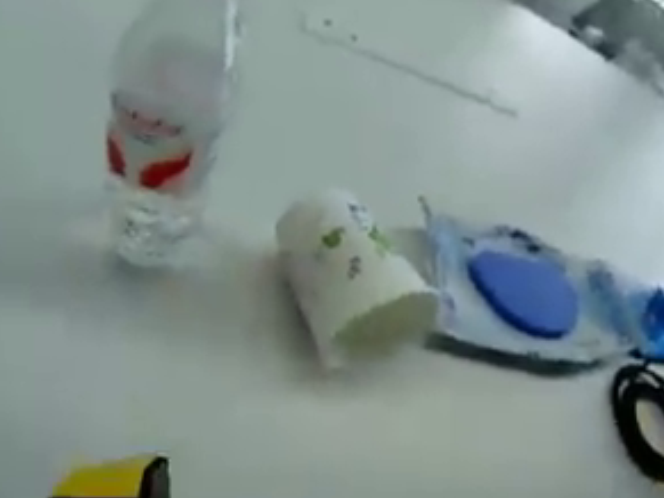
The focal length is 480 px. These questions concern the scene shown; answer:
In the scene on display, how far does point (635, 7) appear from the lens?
6.081ft

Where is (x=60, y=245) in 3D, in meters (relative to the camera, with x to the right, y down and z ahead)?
(-0.153, -0.002, 0.240)

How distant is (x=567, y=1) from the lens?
2883 millimetres

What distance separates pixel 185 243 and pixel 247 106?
147 millimetres

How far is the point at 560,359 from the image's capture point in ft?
1.036

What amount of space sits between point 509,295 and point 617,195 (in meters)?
0.357

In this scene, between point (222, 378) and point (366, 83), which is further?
point (366, 83)

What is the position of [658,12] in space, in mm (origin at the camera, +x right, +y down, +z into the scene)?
(1580, -1230, 1822)

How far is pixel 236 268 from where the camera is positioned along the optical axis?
0.278 m

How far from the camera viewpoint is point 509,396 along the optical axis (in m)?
0.294

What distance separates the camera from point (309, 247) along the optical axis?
0.243 metres

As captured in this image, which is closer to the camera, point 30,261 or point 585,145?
point 30,261

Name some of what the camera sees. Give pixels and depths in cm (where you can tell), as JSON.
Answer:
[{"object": "blue-disc packet", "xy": [521, 300], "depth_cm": 33.5}, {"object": "water bottle", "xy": [172, 99]}, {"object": "paper cup", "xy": [350, 277], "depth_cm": 22.6}]

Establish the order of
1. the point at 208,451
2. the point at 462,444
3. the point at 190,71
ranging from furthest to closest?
the point at 462,444, the point at 208,451, the point at 190,71

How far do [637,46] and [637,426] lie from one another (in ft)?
6.877

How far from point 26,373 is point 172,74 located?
0.152 meters

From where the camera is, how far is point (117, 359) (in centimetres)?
21.9

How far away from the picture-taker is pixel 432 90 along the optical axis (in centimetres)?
50.8
